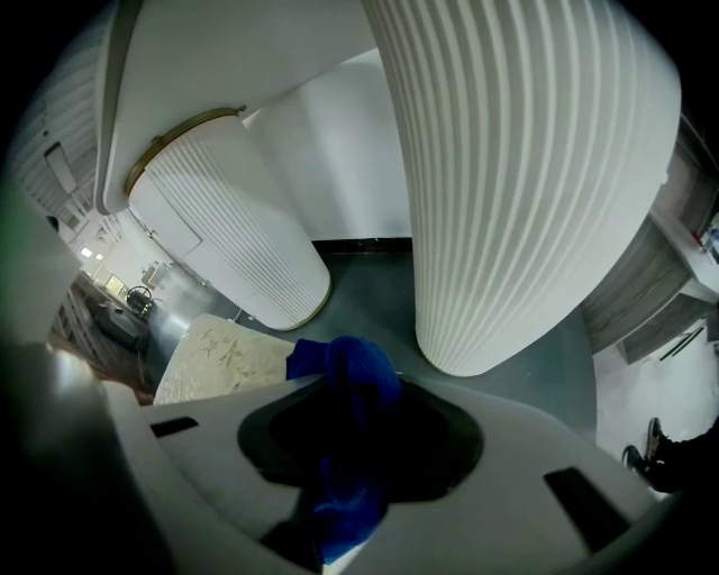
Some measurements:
Query: The blue cloth seen at (343, 376) vs the seat seen at (219, 358): is the first one nearer the camera?
Result: yes
Query: Is pixel (409, 368) more distant from the camera than 0.3 meters?
Result: yes
Query: Camera distance of pixel (437, 271)? Measure in meters.
Result: 0.228
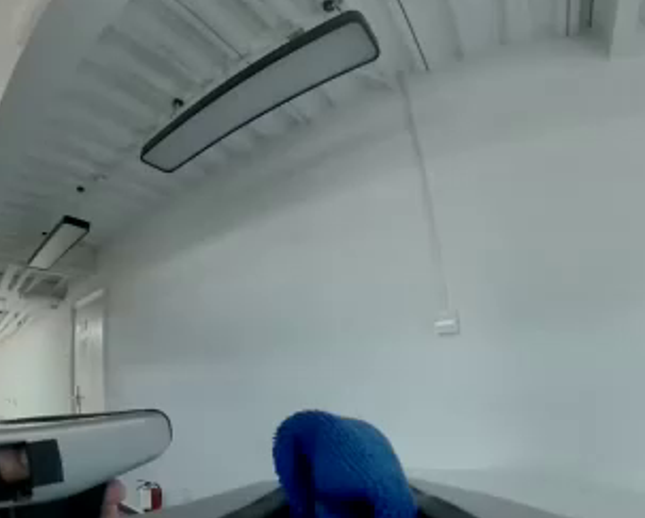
Query: Pixel (98, 354) vs pixel (433, 105): is the first one nearer the camera?
Result: no
Query: Is pixel (343, 218) more distant from the camera than 3 meters?
Result: no
Query: Camera distance of pixel (350, 218)? Measure in meters.
Result: 1.512
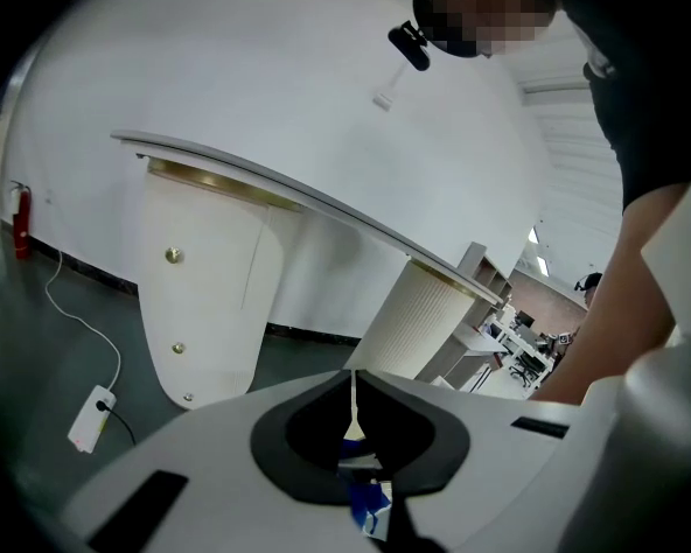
Query: The ribbed column seen at (417, 321) vs the white pedestal seen at (206, 287): is the first one nearer the camera?
Result: no
Query: Is pixel (257, 233) more distant from the camera than 0.14 meters?
Result: yes
Query: Camera distance of pixel (461, 175)? Measure in meters.
Result: 0.855
